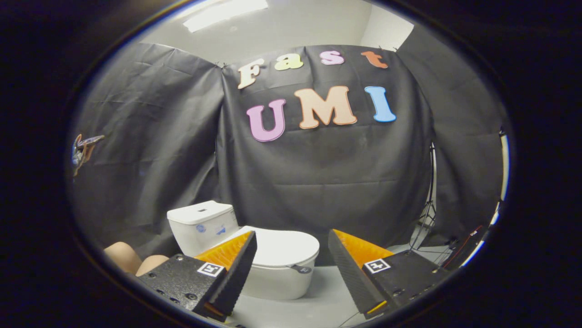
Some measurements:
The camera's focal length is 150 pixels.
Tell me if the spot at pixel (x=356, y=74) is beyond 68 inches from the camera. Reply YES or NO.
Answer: NO
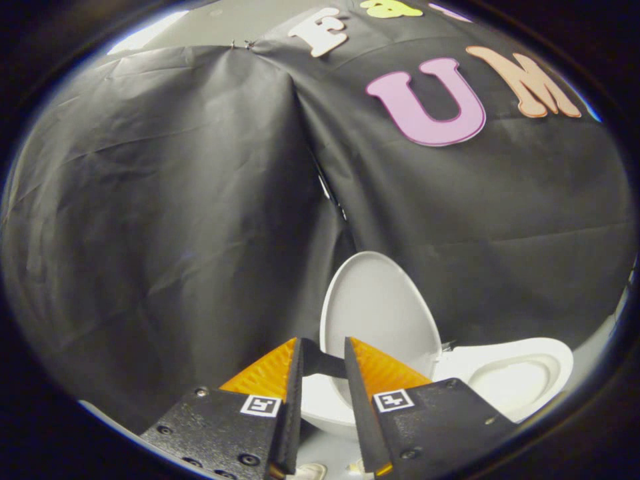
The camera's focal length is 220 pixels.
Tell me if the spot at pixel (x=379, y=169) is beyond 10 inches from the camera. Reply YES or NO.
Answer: YES
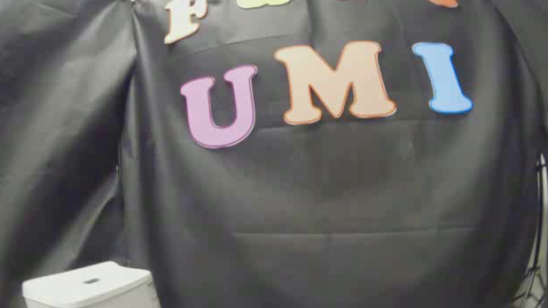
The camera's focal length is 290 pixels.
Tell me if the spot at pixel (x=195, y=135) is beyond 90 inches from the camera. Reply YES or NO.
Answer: NO
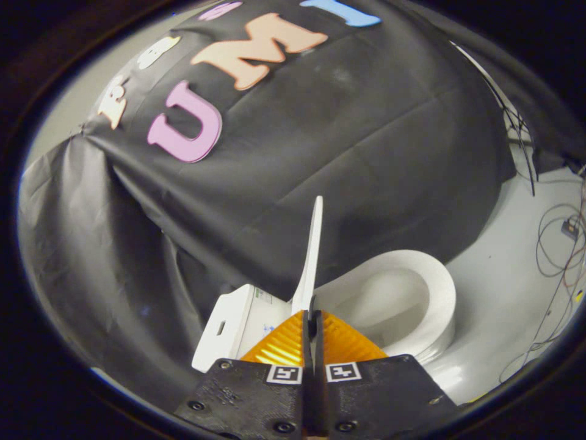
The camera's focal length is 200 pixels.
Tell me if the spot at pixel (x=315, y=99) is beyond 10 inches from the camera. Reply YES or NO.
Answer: YES
